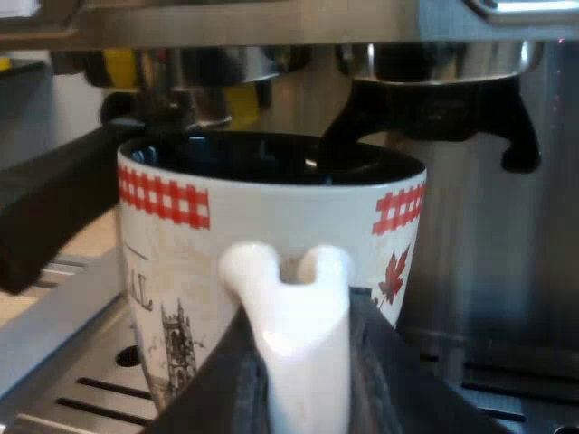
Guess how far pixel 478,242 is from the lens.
Around 0.283 m
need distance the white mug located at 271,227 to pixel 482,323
Around 0.219 m
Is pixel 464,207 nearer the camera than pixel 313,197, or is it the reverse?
Pixel 313,197
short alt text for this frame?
Gripper in front of a mug on a coffee machine
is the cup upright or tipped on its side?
upright
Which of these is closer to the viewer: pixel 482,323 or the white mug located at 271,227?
The white mug located at 271,227
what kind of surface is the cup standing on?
a slotted metal drip tray
